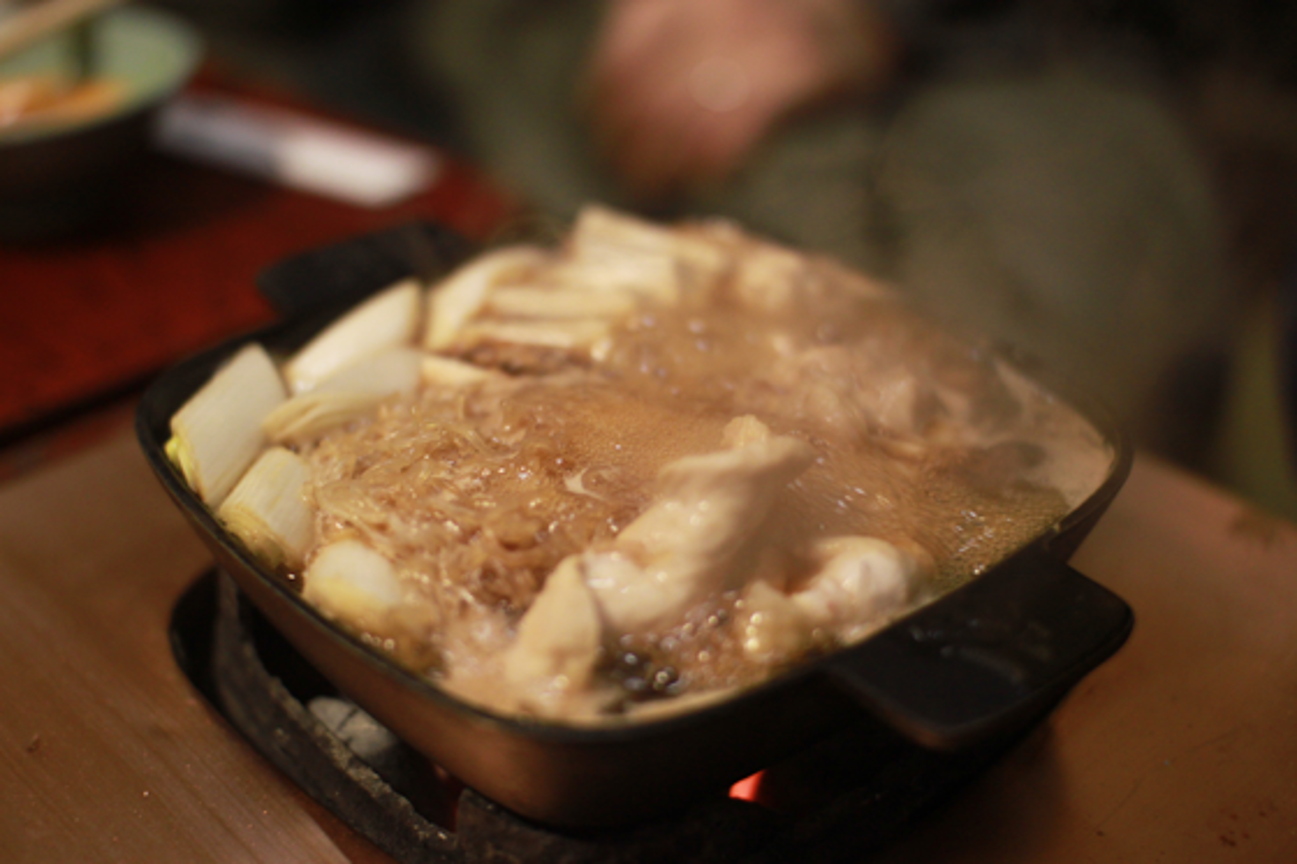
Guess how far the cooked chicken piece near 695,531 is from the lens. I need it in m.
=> 0.323 m.
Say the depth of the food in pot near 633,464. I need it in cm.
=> 35.9 cm.
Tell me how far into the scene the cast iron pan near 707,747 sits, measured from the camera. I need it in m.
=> 0.299 m.
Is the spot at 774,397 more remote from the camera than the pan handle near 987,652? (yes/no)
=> Yes.
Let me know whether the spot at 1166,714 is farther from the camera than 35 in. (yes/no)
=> No.
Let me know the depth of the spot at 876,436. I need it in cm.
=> 38.8 cm.
